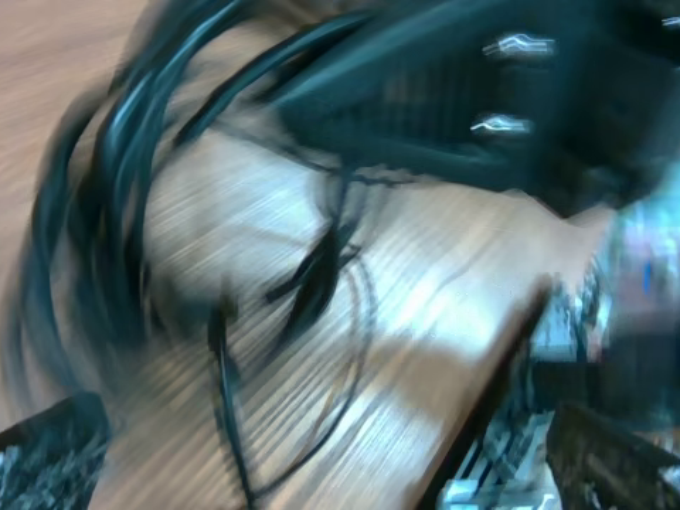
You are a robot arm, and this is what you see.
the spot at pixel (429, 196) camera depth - 17.7 inches
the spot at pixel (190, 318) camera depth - 11.0 inches
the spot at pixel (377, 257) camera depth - 15.3 inches
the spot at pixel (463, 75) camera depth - 4.5 inches
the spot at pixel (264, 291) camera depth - 12.4 inches
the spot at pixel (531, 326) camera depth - 19.6 inches
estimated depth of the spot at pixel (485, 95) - 4.6 inches
